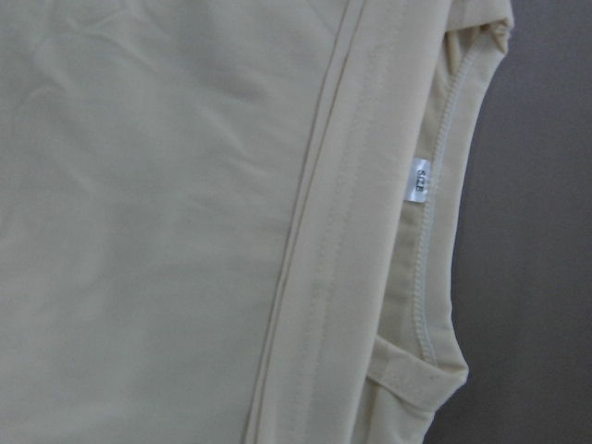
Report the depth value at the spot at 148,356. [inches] The distance between the lens and the spot at 148,356 is 6.9 inches.
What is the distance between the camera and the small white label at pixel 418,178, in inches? The small white label at pixel 418,178 sits 7.7 inches from the camera.
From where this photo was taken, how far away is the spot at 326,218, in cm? The spot at 326,218 lies at roughly 18.6 centimeters from the camera.
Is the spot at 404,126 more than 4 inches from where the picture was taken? Yes.
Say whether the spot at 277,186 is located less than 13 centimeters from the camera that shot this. No.
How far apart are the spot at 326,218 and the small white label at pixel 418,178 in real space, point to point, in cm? The straight-line distance between the spot at 326,218 and the small white label at pixel 418,178 is 4.8 centimeters.
